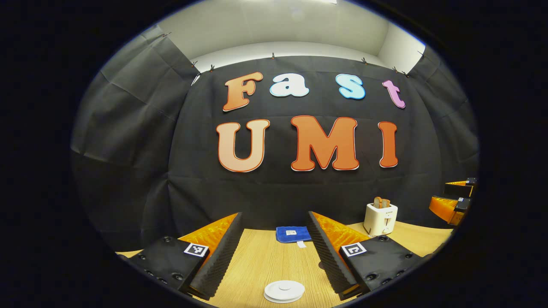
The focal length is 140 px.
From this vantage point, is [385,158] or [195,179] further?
[195,179]

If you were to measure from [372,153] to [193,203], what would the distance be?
3.450 ft

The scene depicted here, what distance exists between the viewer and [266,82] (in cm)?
77.4

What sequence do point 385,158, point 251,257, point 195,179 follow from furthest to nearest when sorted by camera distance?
point 195,179, point 385,158, point 251,257

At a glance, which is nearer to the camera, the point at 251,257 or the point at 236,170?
the point at 251,257

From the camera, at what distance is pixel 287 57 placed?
0.80 metres

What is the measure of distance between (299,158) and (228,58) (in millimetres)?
1210

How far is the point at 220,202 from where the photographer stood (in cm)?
69.4

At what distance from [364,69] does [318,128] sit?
2.450ft

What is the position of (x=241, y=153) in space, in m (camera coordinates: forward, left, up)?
(0.715, 0.177, 0.018)

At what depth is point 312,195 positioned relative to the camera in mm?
654

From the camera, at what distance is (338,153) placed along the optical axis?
2.103 ft

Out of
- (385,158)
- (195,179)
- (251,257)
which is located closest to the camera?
(251,257)

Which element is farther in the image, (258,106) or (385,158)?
(258,106)

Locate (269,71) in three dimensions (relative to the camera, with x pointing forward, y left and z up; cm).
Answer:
(79.7, 3.8, 68.6)

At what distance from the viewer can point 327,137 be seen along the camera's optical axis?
66.1cm

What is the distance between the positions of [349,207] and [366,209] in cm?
9.7

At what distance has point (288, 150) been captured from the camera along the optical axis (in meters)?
0.68

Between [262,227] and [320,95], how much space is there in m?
0.93

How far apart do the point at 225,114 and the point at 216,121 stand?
0.07 m

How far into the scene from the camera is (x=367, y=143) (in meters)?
0.59

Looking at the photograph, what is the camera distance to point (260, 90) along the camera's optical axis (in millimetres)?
770

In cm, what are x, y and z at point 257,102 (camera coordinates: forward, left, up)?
(75.2, 9.8, 36.4)
